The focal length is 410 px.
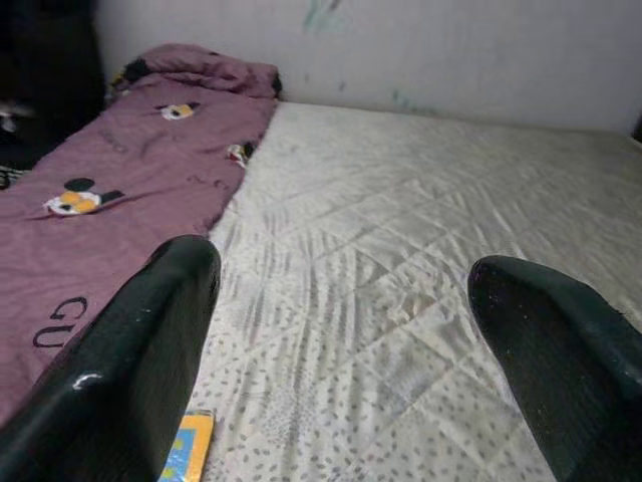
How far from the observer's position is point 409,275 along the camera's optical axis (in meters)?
0.679

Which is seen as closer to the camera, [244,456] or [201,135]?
[244,456]

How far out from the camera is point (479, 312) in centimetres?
10.0

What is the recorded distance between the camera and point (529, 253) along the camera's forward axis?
76.7 cm

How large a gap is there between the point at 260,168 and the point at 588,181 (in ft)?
2.824

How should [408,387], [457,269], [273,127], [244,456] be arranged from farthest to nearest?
1. [273,127]
2. [457,269]
3. [408,387]
4. [244,456]

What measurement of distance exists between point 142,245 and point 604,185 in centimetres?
111.6

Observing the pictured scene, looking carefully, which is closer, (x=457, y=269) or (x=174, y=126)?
(x=457, y=269)

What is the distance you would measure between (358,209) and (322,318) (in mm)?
319

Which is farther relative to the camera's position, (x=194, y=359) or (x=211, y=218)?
(x=211, y=218)

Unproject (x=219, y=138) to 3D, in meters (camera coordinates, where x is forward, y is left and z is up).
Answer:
(0.988, 0.255, 0.248)

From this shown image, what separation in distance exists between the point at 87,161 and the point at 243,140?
341mm

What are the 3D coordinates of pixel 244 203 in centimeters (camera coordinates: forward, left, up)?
(81.2, 15.9, 7.4)

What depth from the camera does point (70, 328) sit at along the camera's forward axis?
0.496m

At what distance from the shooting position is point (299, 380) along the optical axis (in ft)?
1.629

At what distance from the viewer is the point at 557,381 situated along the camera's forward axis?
7.1 centimetres

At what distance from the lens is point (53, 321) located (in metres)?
0.505

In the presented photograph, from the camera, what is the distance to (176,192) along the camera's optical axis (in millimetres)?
790

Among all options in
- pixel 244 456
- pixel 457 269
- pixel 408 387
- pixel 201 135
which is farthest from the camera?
pixel 201 135

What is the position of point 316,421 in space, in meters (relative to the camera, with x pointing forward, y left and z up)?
(0.455, 0.009, -0.201)

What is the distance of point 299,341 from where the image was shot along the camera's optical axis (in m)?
0.544

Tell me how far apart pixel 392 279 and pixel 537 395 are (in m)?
0.596

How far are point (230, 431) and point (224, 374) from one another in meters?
0.074
